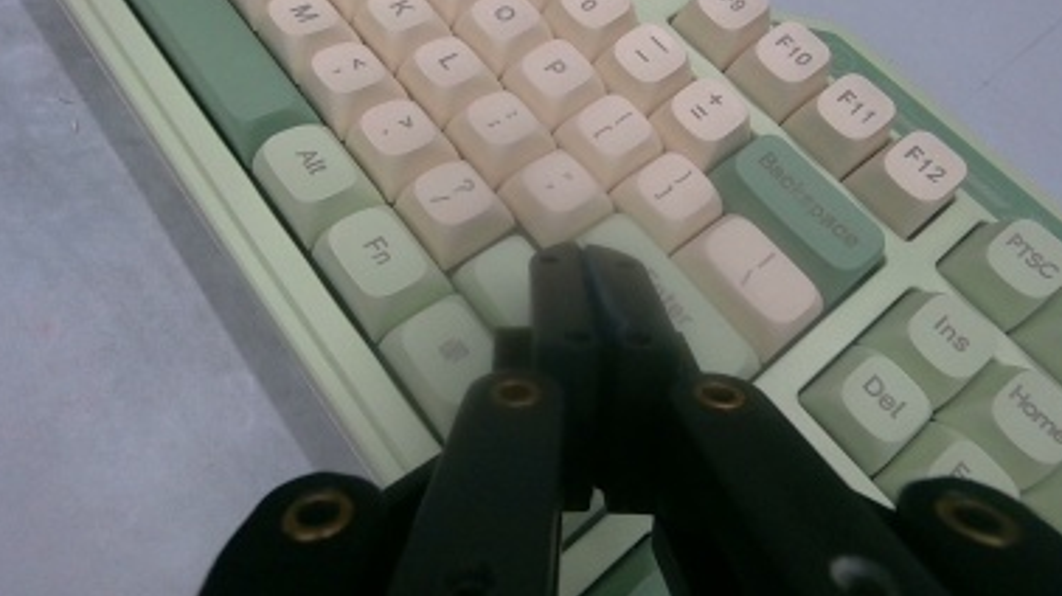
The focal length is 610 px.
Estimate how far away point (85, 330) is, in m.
0.12
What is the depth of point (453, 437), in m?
0.07
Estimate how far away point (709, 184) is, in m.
0.12
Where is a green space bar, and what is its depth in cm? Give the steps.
Location: (248, 94)
Edges: (168, 60), (234, 11)
Size in pixels = sqrt((234 - 168)**2 + (60 - 11)**2) = 82 px
Physical size ~ 1.8 cm
Distance = focal length * physical size / size in pixels = 610 * 1.8 / 82 = 13.4 cm
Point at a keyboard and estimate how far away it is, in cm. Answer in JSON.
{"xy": [425, 108], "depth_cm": 13.1}
